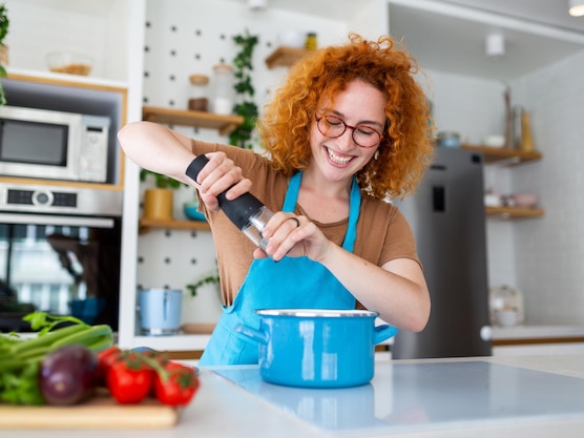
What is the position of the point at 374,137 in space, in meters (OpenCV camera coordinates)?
(0.21, -0.20, 1.54)

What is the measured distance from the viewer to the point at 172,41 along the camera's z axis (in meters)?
3.23

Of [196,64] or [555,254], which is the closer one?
[196,64]

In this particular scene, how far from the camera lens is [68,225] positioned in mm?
2570

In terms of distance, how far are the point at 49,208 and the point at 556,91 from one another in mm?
3237

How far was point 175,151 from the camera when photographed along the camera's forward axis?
4.70 feet

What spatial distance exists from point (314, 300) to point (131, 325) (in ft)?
4.50

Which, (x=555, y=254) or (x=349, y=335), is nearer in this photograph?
(x=349, y=335)

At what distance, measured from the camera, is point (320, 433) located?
2.39 ft

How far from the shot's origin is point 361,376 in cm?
102

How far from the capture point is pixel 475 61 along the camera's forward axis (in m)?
4.02

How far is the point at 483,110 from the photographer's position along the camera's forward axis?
14.2ft

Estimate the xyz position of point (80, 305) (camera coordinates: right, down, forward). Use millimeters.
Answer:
(-890, 362, 2571)

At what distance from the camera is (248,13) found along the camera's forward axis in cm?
337

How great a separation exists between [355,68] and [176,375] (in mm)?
1038

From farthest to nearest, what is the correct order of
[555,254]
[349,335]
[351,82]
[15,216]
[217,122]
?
[555,254], [217,122], [15,216], [351,82], [349,335]

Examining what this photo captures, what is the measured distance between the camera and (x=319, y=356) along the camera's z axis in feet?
3.22

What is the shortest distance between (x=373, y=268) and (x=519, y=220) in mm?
3272

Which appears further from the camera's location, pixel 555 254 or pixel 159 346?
pixel 555 254

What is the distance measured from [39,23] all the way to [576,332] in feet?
11.0

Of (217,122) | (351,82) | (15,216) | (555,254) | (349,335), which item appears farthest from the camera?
(555,254)

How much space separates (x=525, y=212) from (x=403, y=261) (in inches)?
106

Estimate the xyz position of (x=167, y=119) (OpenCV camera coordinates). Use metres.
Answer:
(-0.62, -0.50, 3.06)
